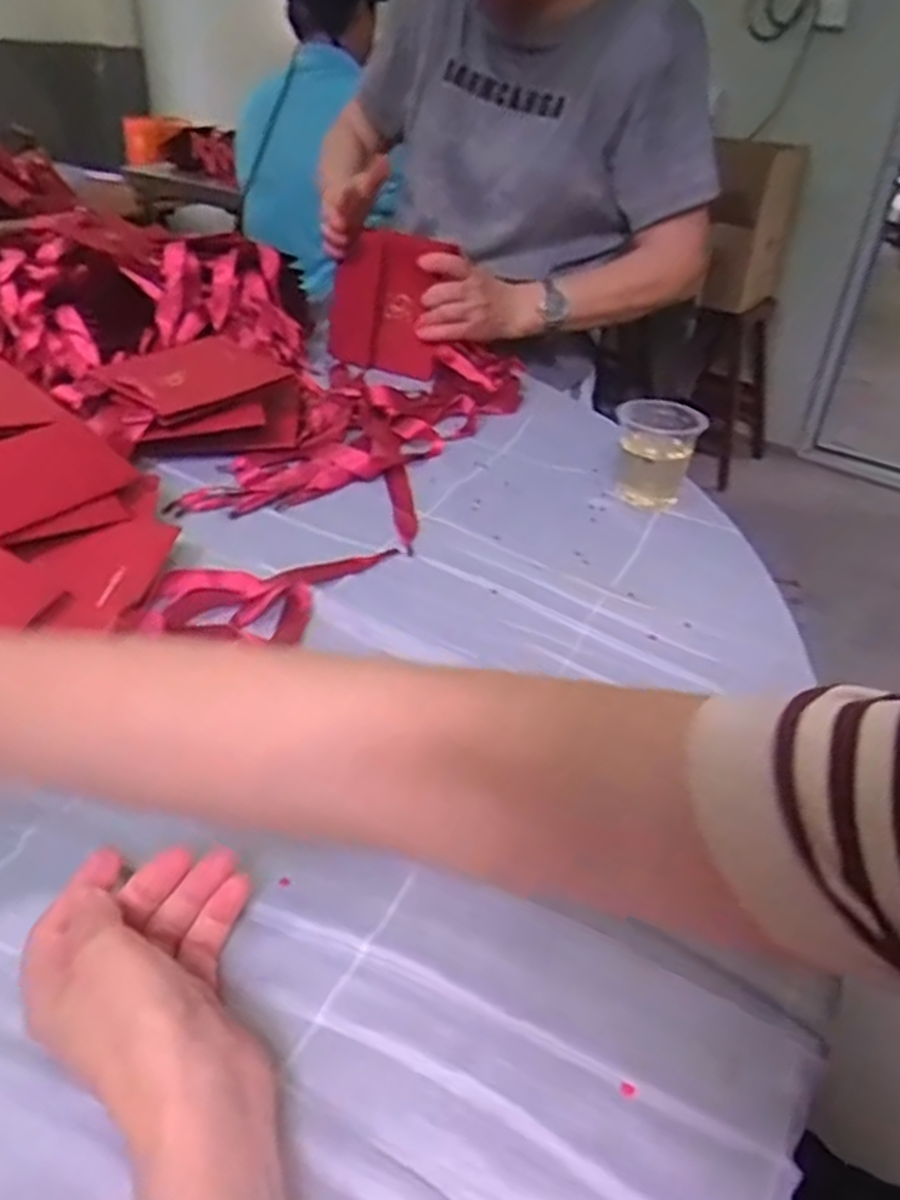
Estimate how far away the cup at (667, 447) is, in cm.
73.3
